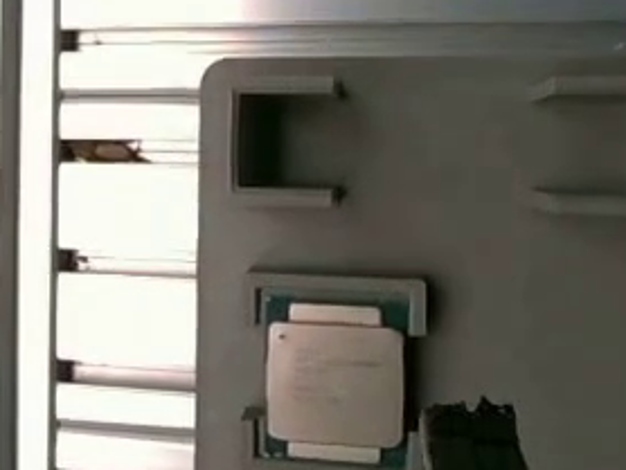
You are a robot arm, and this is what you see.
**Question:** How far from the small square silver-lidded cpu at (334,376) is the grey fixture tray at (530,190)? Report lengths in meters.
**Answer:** Just about 0.08 meters.

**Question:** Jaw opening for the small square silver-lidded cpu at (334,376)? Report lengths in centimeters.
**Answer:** 4 centimeters, roughly.

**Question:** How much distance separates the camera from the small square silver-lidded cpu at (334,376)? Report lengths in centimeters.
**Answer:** It's roughly 27 centimeters from the lens.

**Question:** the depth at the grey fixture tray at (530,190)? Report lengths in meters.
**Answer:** Looks like 0.28 meters.

